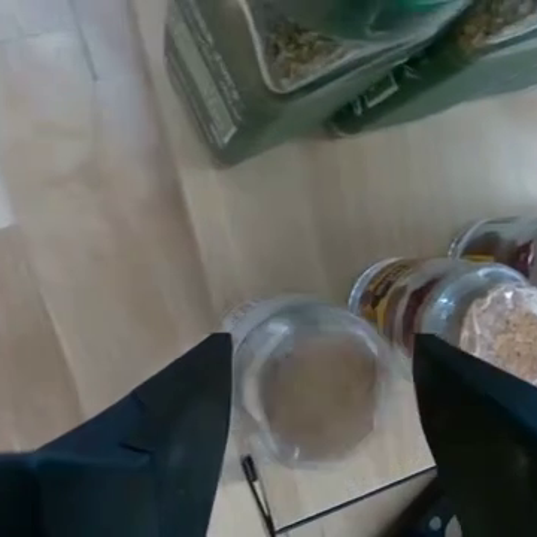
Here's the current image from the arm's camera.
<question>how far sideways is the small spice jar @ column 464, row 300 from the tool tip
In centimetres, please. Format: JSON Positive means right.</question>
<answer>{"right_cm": 3.5}</answer>
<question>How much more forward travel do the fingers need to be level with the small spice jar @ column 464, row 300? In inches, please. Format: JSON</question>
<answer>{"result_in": 0.5}</answer>
